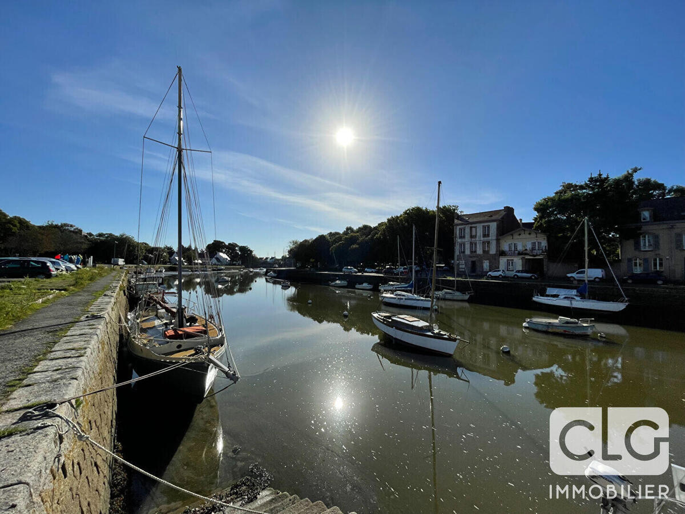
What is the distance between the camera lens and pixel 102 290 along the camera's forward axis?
506 inches

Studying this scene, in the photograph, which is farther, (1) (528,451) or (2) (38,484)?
(1) (528,451)

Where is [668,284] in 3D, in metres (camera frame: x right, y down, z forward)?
(26.28, 2.19, 24.36)

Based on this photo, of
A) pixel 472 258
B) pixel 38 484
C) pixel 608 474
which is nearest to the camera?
pixel 38 484

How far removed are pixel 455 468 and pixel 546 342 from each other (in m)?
13.0

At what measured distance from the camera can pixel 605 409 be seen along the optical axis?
9.06 metres

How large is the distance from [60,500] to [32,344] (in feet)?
12.5

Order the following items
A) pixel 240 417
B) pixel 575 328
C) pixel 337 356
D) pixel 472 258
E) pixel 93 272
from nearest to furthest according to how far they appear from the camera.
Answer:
pixel 240 417, pixel 337 356, pixel 575 328, pixel 93 272, pixel 472 258

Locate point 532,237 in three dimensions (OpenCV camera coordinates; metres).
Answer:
(22.71, -2.36, 36.12)

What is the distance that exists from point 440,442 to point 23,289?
14.5 meters

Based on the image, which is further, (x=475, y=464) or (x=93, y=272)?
(x=93, y=272)

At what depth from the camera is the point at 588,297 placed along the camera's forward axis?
2425 cm

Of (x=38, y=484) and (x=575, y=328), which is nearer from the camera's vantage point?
(x=38, y=484)

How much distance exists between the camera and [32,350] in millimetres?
4832

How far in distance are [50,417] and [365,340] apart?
14878 millimetres

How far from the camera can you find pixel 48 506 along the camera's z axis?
240 centimetres

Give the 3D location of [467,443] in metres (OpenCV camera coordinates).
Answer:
(3.06, 4.55, 7.36)

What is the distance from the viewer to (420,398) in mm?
9828

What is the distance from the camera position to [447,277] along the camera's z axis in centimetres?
3744

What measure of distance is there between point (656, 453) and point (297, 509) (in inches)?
340

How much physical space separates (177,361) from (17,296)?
6.38 metres

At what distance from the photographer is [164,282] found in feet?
158

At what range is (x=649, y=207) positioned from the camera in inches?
1135
